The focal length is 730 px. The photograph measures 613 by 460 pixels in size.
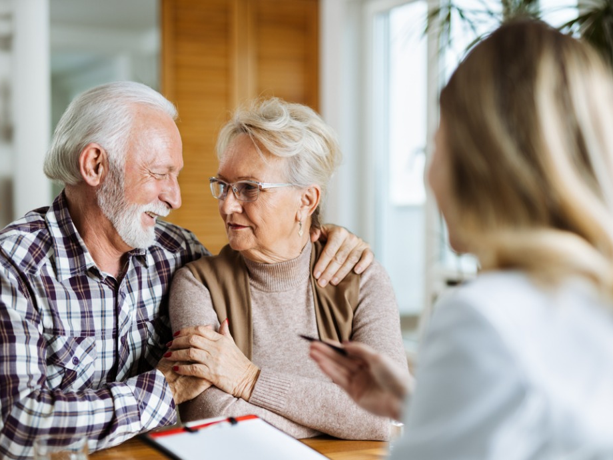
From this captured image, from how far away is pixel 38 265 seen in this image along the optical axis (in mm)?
1546

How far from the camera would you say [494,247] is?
29.9 inches

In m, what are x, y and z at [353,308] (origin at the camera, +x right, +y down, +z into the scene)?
(0.11, 0.19, 1.74)

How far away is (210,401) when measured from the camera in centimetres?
148

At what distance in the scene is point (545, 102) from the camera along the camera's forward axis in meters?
0.77

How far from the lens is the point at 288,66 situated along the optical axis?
5.51 meters

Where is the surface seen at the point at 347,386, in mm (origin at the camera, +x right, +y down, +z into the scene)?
(62, 235, 1097)

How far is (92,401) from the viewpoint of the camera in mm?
1380

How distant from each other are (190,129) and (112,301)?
3.71 meters

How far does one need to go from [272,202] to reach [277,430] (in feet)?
2.08

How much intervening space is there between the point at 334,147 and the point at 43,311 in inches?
31.6

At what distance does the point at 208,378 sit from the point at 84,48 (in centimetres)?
418

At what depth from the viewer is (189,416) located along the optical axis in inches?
60.7

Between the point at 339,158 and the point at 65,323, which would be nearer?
the point at 65,323

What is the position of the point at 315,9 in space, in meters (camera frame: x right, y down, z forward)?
(0.07, -1.68, 5.56)

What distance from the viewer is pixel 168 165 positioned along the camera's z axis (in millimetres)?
1743

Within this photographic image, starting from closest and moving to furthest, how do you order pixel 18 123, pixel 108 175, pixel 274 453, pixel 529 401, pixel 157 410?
pixel 529 401 → pixel 274 453 → pixel 157 410 → pixel 108 175 → pixel 18 123

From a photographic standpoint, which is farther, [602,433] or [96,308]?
[96,308]

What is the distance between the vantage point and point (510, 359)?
664mm

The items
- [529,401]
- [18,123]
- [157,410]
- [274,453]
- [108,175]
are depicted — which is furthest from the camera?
[18,123]

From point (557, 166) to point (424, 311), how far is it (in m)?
4.02

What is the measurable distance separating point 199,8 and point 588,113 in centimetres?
482

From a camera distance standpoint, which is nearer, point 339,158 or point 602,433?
point 602,433
